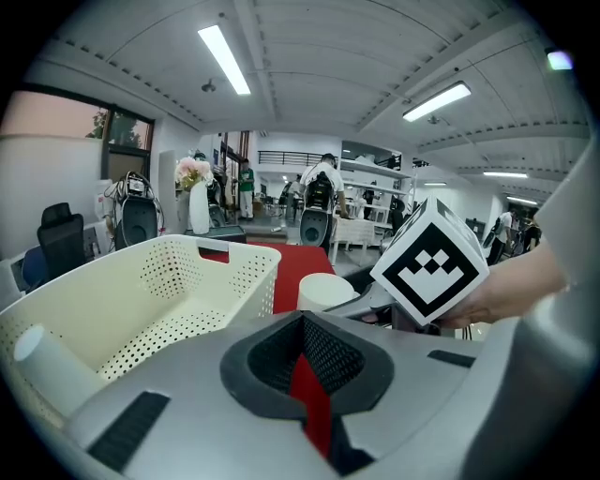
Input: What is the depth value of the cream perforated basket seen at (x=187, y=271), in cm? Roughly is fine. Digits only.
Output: 23
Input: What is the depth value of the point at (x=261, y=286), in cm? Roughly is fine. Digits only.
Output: 12
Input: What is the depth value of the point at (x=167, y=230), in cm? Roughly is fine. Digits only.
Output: 200
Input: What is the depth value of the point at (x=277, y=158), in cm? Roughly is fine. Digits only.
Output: 510
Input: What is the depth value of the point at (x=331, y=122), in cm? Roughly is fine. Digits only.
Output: 262
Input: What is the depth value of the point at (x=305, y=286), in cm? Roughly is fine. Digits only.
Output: 20
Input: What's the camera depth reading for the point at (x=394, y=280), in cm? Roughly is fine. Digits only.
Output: 9
